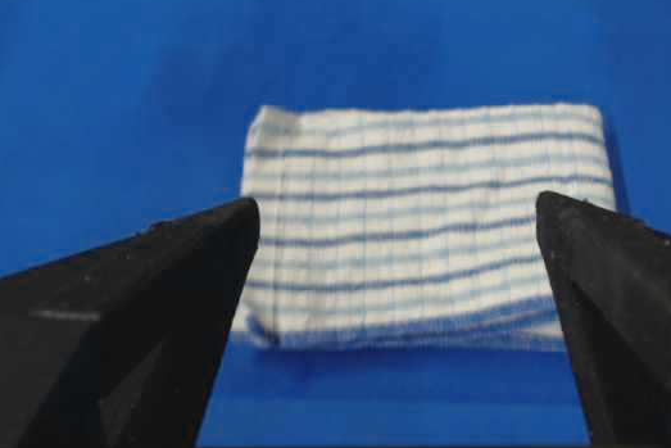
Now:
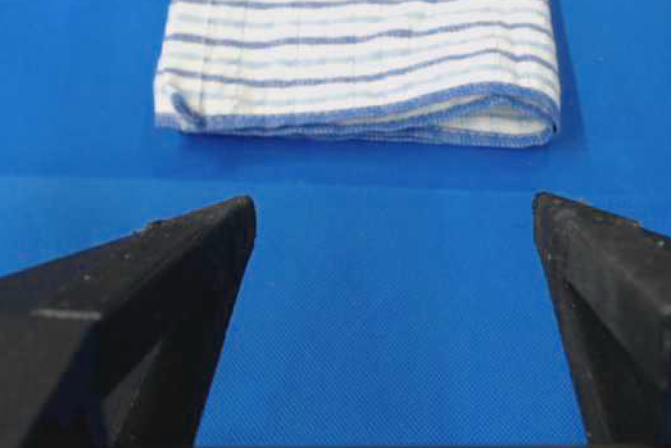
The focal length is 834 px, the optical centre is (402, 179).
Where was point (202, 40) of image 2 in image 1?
[272, 242]
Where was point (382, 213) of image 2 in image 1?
[456, 433]
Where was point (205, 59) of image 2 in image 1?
[276, 264]
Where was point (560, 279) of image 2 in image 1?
on the gripper
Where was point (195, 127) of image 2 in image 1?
[270, 345]
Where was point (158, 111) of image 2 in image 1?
[233, 329]
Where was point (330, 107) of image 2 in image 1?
[399, 317]
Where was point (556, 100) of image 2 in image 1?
hidden
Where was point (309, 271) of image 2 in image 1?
out of view
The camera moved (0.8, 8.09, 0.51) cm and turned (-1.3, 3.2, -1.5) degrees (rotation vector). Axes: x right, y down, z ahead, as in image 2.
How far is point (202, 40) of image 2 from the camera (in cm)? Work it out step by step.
Match in image 1: (272, 242)
Lens distortion: small
With the camera's turn undone = (272, 242) rotated by (1.3, -3.2, 1.5) degrees = (223, 219)
Disparity in y = 219 − 40 = 179 px
Pixels from centre = 219 − 179 = 40 px
Depth = (focal length × move down − pixels from centre × move ahead) / disparity = (834 × 8.09 − 40 × 0.51) / 179 = (6747.06 − 20.4) / 179 = 6726.66 / 179 = 37.6 cm
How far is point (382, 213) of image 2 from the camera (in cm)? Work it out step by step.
Match in image 1: (456, 433)
Lens distortion: small
With the camera's turn undone = (456, 433) rotated by (1.3, -3.2, 1.5) degrees = (403, 413)
Disparity in y = 413 − 213 = 200 px
Pixels from centre = 413 − 179 = 234 px
Depth = (focal length × move down − pixels from centre × move ahead) / disparity = (834 × 8.09 − 234 × 0.51) / 200 = (6747.06 − 119.34) / 200 = 6627.72 / 200 = 33.1 cm
